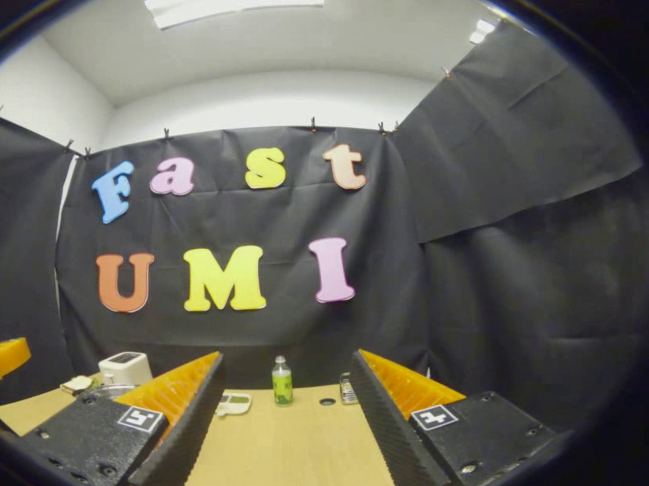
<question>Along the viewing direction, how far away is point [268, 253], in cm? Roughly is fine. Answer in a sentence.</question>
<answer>Point [268, 253] has a depth from the camera of 107 cm.</answer>
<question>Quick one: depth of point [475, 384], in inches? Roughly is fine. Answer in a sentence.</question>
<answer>Looking through the camera, point [475, 384] is about 26 in away.</answer>
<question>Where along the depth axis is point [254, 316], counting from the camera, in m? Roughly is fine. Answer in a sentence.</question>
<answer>In this image, the depth of point [254, 316] is roughly 0.97 m.</answer>
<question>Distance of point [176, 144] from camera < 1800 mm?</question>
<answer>yes</answer>
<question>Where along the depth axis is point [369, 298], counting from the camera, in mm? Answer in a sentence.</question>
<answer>The distance between the lens and point [369, 298] is 1063 mm.</answer>
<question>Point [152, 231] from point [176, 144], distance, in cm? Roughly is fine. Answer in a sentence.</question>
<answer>Between point [152, 231] and point [176, 144], the distance is 61 cm.</answer>
